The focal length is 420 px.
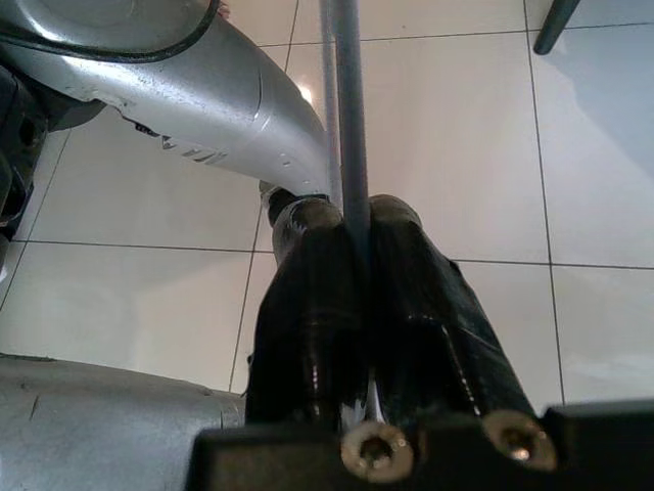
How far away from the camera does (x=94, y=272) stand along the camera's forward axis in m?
0.86

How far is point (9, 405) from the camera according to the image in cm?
16.2

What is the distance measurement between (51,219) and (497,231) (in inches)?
37.85

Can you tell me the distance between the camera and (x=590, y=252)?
2.177 feet

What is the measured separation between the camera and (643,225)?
0.66 meters

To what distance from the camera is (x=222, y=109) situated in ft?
0.96

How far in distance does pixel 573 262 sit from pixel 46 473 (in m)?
0.72

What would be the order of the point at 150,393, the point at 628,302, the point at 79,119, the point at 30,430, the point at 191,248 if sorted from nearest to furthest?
the point at 30,430 → the point at 150,393 → the point at 79,119 → the point at 628,302 → the point at 191,248

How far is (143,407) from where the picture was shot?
0.19 m

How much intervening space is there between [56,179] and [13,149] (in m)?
0.91

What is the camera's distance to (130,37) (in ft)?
0.75

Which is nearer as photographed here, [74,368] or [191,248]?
[74,368]

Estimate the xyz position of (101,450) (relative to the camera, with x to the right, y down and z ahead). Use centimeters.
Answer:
(-9.5, 9.0, 17.1)

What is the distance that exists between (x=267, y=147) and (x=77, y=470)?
260 mm

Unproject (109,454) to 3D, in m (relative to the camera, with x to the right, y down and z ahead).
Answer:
(-0.092, 0.093, 0.172)

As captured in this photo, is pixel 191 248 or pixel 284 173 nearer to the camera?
pixel 284 173

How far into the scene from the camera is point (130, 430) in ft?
0.60

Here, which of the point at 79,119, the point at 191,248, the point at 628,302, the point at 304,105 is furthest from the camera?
the point at 191,248

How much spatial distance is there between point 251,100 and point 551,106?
68.7cm

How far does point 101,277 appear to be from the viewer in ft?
2.78

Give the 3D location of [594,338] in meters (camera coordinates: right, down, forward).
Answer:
(0.410, 0.153, 0.617)

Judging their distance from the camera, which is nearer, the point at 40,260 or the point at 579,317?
the point at 579,317

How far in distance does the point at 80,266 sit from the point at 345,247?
3.155ft
